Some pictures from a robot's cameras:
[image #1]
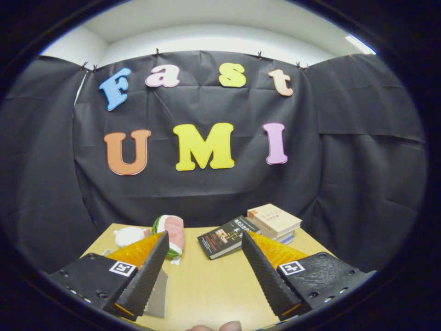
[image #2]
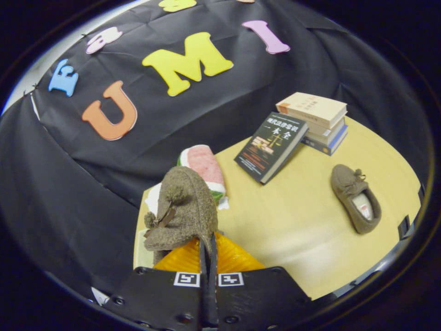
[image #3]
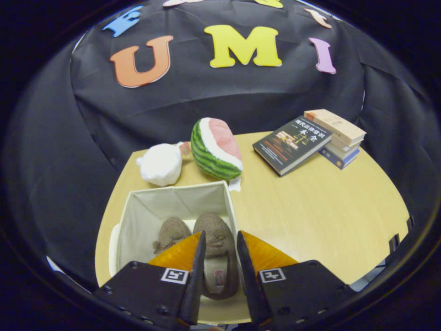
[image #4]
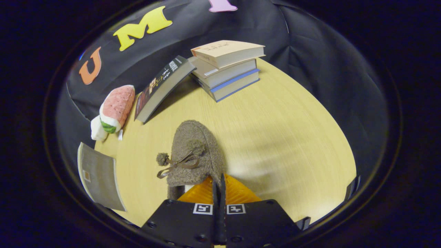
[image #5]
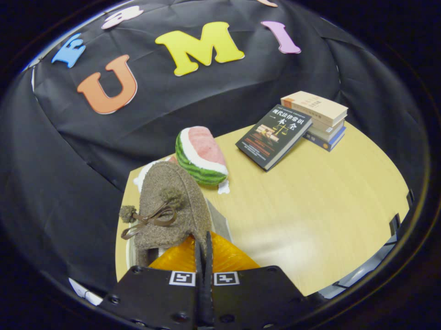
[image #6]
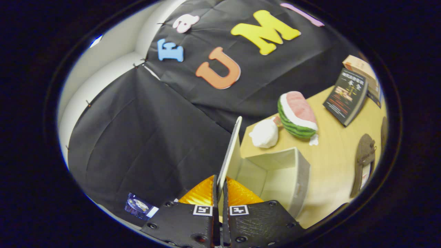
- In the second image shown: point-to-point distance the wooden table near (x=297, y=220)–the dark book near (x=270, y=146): 28.9 centimeters
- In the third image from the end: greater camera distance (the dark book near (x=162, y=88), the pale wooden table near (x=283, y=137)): The dark book
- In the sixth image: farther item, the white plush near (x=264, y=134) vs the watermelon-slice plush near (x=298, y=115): The white plush
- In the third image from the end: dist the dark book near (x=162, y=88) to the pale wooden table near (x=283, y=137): 33.5 centimeters
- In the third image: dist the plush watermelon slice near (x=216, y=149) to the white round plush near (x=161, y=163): 17.9 centimeters
